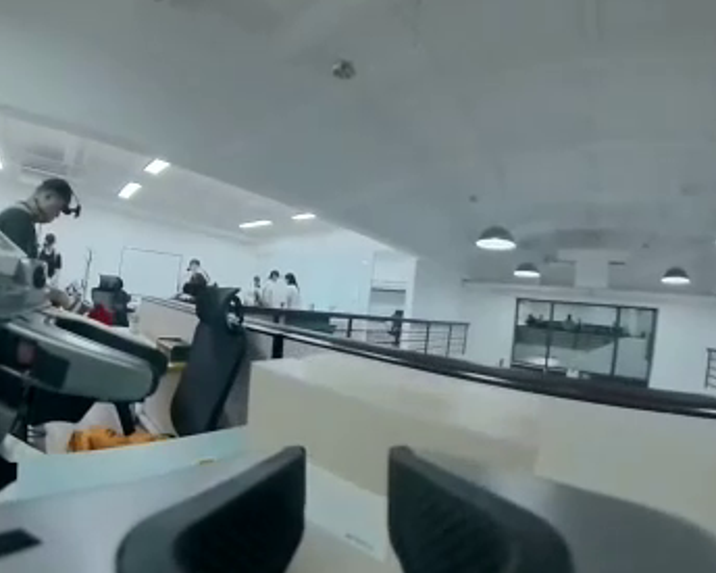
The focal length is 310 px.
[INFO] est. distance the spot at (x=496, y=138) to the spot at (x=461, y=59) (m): 1.3
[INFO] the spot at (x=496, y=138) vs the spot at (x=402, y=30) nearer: spot at (x=402, y=30)
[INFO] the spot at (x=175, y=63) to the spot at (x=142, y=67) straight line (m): 0.3
